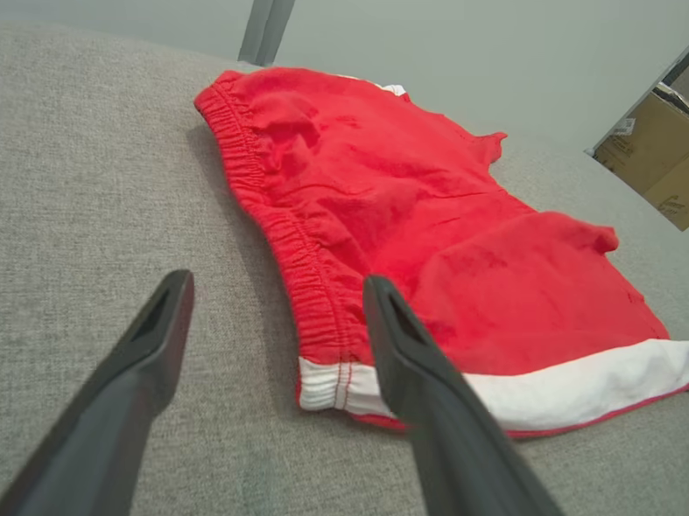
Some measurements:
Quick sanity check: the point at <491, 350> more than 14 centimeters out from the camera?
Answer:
yes
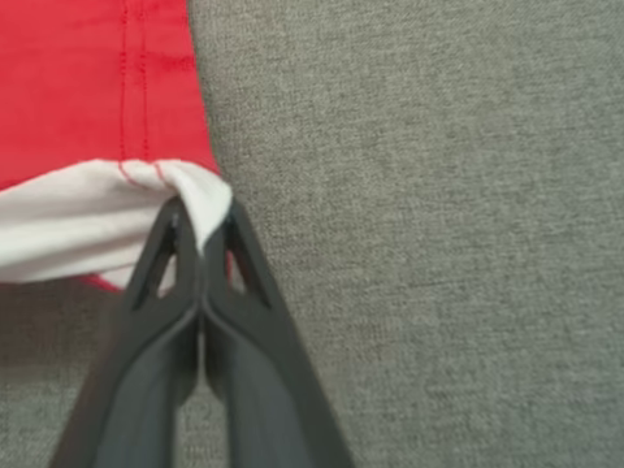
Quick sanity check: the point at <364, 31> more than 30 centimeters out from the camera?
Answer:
no
